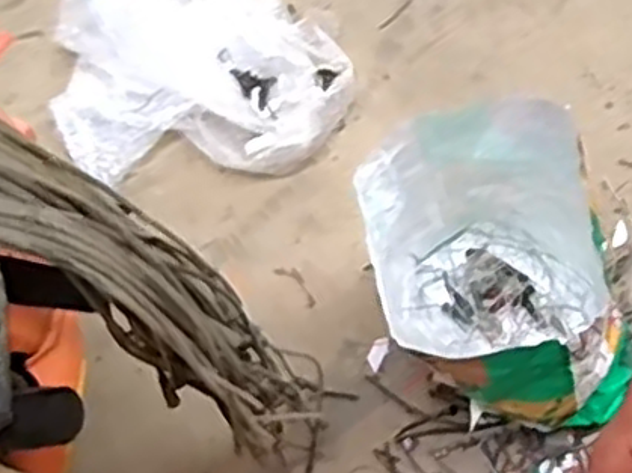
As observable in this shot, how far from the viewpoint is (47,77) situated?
3.924 feet

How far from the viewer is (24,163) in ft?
1.496

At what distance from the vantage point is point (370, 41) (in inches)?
44.28

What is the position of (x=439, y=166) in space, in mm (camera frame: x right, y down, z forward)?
(118, -65, 824)

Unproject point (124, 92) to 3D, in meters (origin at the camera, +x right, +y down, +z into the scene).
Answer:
(-0.214, -0.169, 1.133)

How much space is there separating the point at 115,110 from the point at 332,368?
420mm

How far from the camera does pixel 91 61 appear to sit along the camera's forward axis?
117.6 cm

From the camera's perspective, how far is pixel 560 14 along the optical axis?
1045 millimetres

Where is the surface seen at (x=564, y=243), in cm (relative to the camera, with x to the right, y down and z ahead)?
(25.4, 0.7, 87.3)

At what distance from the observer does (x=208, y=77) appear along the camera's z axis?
44.16 inches

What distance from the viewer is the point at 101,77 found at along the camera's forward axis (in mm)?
1152

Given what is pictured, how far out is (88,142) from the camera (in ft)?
3.613

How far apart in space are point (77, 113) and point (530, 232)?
556mm

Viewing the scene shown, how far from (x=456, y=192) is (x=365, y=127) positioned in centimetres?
23.7

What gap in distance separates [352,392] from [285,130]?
319 mm

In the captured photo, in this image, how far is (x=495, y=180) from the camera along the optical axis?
2.760 ft
